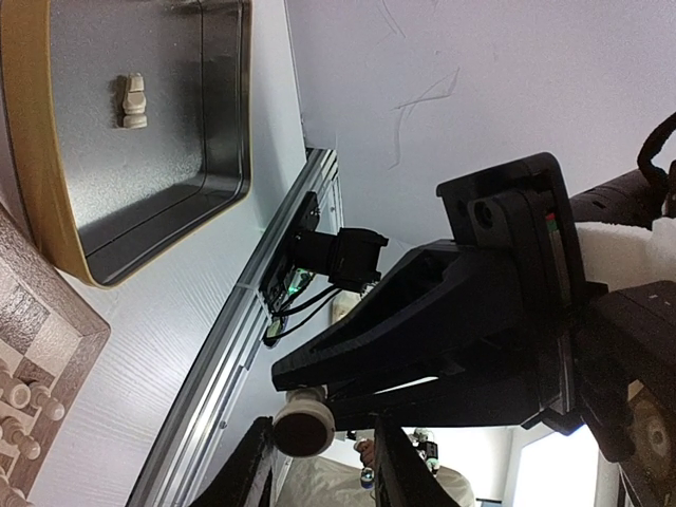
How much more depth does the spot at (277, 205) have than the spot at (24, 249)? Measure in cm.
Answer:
36.4 centimeters.
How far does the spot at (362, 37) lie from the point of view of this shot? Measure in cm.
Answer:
43.9 centimeters.
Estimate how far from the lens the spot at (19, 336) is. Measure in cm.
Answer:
14.2 centimeters.
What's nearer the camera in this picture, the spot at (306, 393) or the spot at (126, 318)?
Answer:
The spot at (306, 393).
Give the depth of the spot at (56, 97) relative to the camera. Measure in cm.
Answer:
16.0 centimeters.
